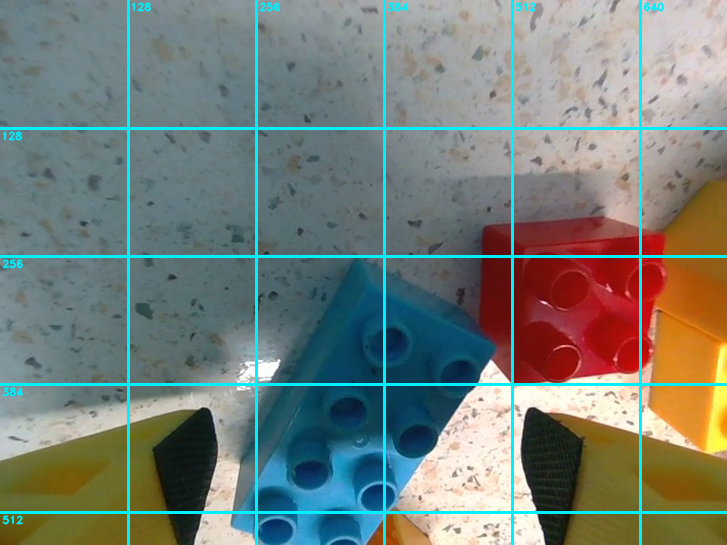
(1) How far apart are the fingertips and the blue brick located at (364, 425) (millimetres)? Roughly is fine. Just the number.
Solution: 7
